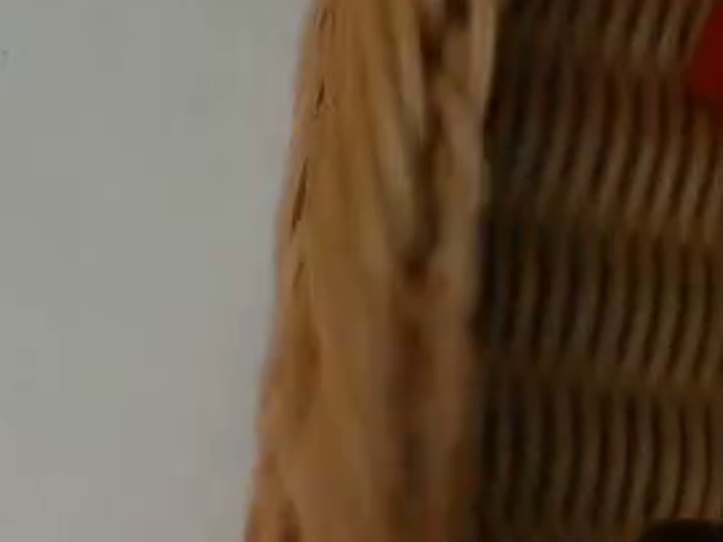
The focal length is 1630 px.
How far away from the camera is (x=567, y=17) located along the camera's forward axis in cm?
23.3

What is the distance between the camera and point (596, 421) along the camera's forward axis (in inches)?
9.23

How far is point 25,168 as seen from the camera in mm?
209

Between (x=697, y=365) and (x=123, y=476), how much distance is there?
0.09m

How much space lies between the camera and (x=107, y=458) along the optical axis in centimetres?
21.8

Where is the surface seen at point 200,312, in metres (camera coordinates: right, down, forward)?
(-0.022, 0.005, 0.224)

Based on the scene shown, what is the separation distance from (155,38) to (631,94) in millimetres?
70

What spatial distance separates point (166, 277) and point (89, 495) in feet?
0.10

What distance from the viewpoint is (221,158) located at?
8.83 inches

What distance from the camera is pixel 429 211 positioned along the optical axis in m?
0.17

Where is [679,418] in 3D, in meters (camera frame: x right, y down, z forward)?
(0.047, 0.022, 0.240)

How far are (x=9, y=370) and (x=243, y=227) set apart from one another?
3.7 centimetres

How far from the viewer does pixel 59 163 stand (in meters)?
0.21

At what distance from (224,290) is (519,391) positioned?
0.04 m

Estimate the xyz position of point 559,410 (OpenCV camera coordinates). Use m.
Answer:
(0.028, 0.020, 0.232)

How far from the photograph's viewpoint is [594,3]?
23.5 cm

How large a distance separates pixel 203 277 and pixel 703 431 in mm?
77

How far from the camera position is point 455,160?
168mm
